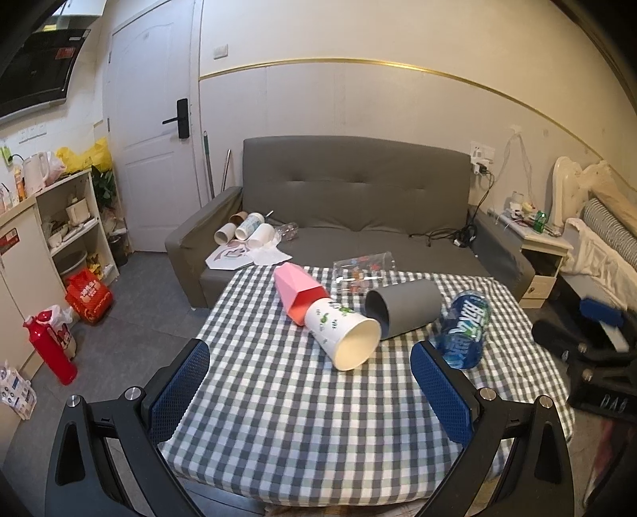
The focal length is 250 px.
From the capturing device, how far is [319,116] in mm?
1043

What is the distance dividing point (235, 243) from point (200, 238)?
0.171 m

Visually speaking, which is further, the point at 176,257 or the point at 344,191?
the point at 344,191

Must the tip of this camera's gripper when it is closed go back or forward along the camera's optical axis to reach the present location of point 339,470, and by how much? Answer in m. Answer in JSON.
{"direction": "forward", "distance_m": 0.047}

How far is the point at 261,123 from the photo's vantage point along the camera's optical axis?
3.578 feet

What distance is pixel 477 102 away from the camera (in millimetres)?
820

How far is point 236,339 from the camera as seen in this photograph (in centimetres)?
32.9

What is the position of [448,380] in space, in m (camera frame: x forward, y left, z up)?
(0.073, -0.051, -0.040)

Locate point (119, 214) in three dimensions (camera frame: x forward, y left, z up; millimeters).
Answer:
(1497, 1527, 472)

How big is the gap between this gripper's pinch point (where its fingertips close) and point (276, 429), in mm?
160

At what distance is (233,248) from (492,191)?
4.679 ft

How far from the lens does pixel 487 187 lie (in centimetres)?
103.5

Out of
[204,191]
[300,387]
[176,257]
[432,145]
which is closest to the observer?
[300,387]

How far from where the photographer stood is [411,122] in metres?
0.982

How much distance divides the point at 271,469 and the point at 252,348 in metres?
0.166

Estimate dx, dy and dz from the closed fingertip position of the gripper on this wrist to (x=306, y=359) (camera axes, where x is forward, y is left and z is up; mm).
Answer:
(172, 4, -77)

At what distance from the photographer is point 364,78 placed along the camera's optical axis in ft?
2.936

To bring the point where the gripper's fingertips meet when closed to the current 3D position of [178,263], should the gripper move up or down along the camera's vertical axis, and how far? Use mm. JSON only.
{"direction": "up", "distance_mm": 69}

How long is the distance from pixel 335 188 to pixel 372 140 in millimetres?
304

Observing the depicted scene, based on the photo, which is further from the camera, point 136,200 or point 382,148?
point 136,200

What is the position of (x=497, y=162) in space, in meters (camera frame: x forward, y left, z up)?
(0.970, -1.061, 0.619)

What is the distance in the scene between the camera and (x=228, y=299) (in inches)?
15.88

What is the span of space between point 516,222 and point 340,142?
0.998m

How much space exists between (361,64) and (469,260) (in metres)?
1.066

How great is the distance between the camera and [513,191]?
102.5 cm

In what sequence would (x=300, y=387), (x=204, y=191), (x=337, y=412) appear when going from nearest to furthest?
(x=337, y=412)
(x=300, y=387)
(x=204, y=191)

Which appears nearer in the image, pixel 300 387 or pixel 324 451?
pixel 324 451
